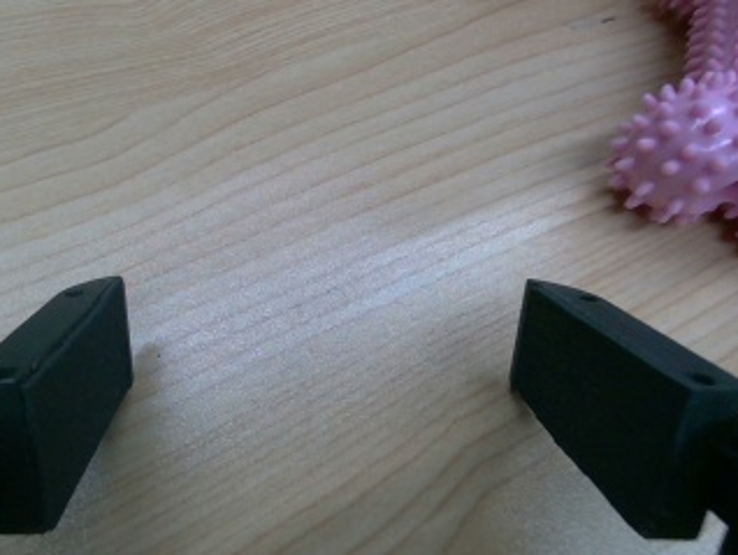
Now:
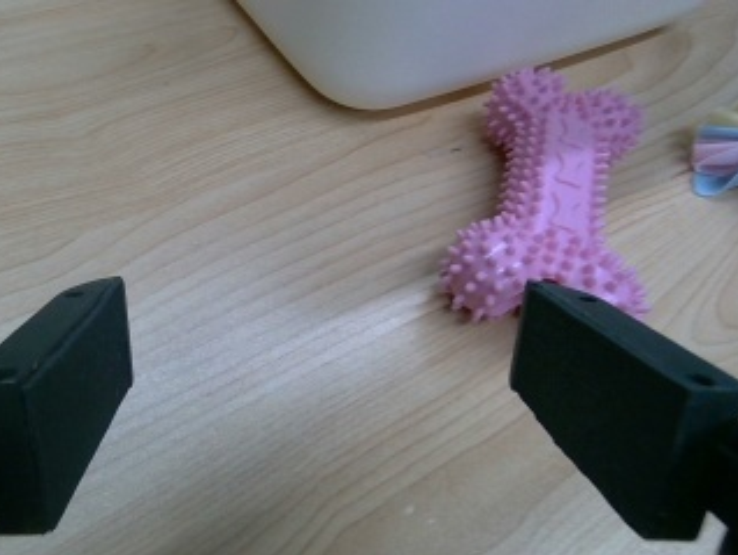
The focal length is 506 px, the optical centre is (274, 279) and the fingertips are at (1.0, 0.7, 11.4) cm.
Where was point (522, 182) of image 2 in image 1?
out of view
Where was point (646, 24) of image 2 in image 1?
out of view
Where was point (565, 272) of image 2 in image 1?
out of view
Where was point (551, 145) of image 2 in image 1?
out of view
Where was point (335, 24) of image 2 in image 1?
out of view
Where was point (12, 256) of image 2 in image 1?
[51, 135]
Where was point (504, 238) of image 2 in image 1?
[730, 95]
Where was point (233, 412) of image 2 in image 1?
[332, 328]
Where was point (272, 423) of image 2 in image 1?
[385, 345]
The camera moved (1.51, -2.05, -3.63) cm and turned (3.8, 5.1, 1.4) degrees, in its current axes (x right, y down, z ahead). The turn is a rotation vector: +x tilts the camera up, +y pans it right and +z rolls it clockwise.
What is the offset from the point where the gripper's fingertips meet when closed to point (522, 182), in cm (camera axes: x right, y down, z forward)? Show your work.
Match in image 1: out of view, so can't triangulate
Estimated depth ~ 17.2 cm
Right of the camera = (x - centre x) * depth / focal length = (522 - 274) * 17.2 / 506 = 8.4 cm
Down from the camera = (y - centre y) * depth / focal length = (182 - 279) * 17.2 / 506 = -3.3 cm
Offset = (right, down, depth) - fingertips = (8.4, -3.3, 17.2) - (1.0, 0.7, 11.4) = (7.4, -4.0, 5.8) cm
Between the fingers? no
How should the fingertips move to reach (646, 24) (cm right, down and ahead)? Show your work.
Match in image 1: out of view, so can't triangulate
Estimated depth ~ 25.1 cm
Right of the camera ~ 18.7 cm
Down from the camera ~ -12.8 cm
Offset = (right, down, depth) - fingertips = (18.7, -12.8, 25.1) - (1.0, 0.7, 11.4) = (17.7, -13.5, 13.7) cm
Between the fingers? no
